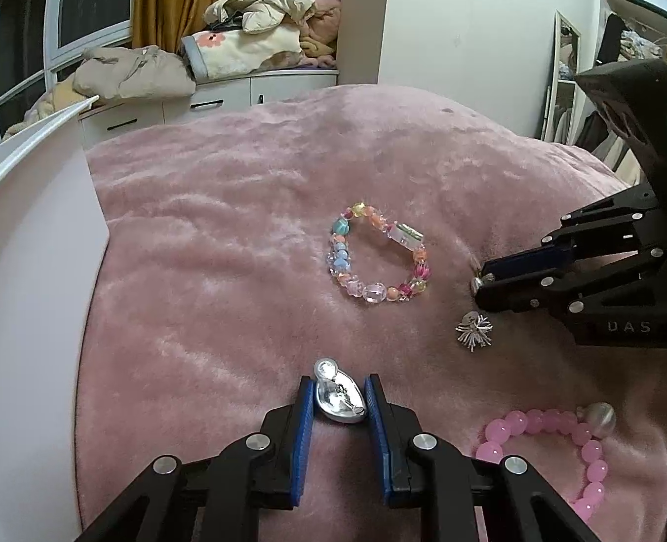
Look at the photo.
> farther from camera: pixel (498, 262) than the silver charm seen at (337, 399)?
yes
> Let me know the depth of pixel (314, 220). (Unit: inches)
~8 inches
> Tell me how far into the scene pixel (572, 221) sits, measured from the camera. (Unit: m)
~0.15 meters
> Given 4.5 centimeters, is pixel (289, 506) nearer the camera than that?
no
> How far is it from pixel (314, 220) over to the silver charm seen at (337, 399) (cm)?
~12 centimeters
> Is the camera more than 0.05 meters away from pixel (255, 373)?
yes
